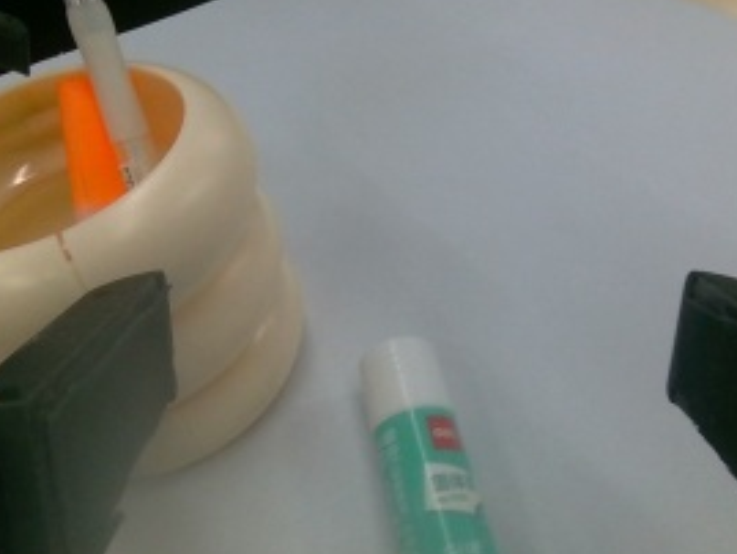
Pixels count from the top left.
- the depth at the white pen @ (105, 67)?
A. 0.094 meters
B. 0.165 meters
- B
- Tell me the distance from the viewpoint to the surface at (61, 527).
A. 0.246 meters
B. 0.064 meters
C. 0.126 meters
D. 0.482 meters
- B
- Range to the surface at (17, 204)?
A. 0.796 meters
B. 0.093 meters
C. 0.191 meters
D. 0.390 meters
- C
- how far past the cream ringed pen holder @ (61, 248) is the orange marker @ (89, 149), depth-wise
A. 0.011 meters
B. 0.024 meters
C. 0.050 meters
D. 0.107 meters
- C
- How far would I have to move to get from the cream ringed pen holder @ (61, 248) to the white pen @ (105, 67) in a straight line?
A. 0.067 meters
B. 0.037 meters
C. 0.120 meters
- A
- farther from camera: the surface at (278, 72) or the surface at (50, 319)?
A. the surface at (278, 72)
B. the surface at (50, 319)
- A
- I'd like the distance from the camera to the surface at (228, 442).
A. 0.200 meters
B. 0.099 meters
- A
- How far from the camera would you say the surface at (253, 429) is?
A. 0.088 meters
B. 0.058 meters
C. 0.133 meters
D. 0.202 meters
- D
